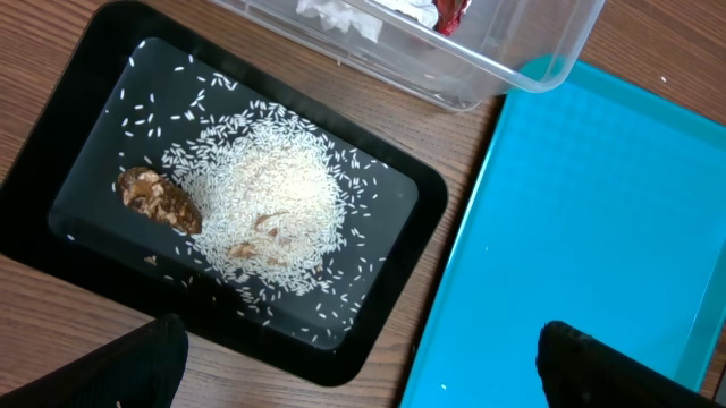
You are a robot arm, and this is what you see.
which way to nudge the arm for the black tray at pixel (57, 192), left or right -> left
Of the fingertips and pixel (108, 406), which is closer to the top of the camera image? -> The fingertips are closer to the top edge than pixel (108, 406).
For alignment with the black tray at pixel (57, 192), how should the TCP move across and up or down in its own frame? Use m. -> Shift 0.224 meters to the left and 0.036 meters down.
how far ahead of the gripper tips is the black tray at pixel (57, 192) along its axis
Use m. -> Around 0.172 meters to go.
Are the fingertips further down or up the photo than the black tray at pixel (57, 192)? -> The fingertips are further down in the photo.
